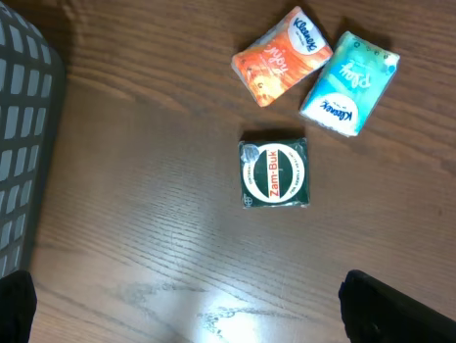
The longest side of the orange Kleenex pack located at (292, 50) is approximately 7.3 cm.
The real width of the orange Kleenex pack located at (292, 50) is roughly 5.0 cm.
A grasp on the teal tissue pack located at (361, 68) requires a jaw opening of about 5.1 cm.
To grasp the green Zam-Buk box, the gripper must open about 6.0 cm.
